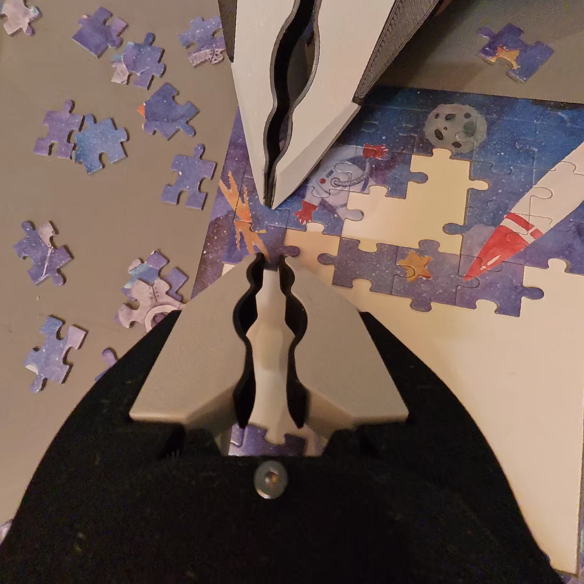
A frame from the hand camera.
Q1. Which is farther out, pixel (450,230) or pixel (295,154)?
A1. Pixel (450,230), I'd say.

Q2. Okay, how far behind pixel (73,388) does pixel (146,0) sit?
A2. The gap is 3.5 centimetres.

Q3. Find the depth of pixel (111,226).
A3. The depth is 16.6 centimetres.

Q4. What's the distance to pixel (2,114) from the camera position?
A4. Approximately 18.0 centimetres.

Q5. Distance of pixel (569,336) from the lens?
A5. Approximately 14.7 centimetres.

